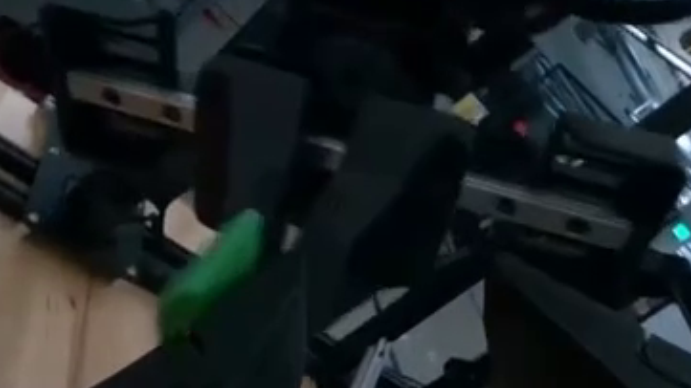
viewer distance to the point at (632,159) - 17.2 cm
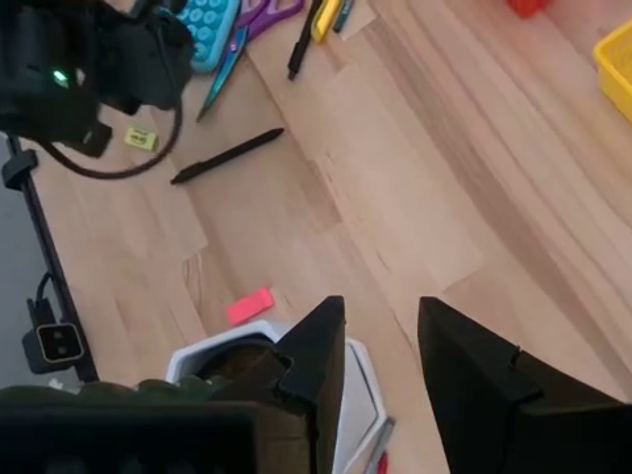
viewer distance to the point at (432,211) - 38.2 cm
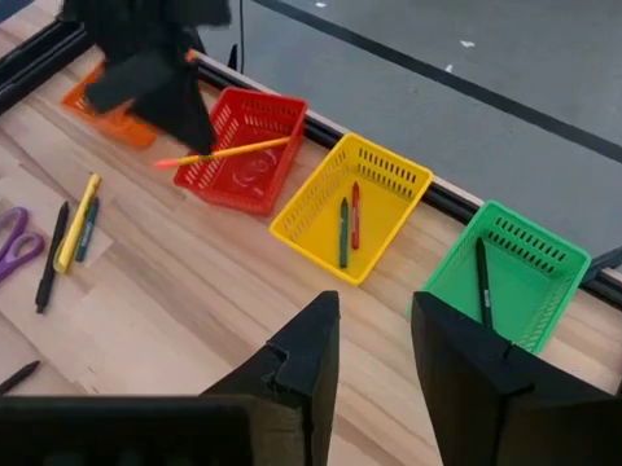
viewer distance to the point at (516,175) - 140.6 cm
